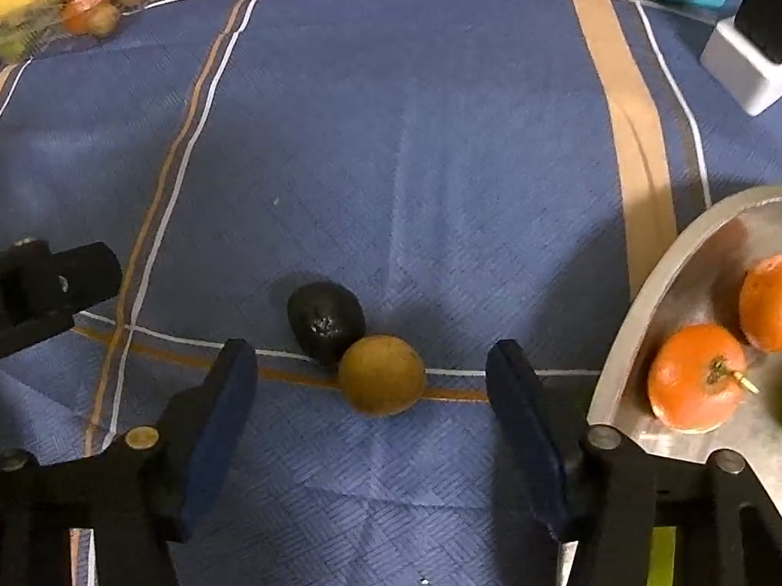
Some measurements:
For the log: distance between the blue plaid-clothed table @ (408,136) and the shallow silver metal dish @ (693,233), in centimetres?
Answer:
12.0 centimetres
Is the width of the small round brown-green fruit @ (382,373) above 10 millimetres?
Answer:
Yes
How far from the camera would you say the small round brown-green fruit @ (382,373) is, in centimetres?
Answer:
13.1 centimetres
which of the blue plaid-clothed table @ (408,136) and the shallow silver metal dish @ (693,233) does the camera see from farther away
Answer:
The blue plaid-clothed table
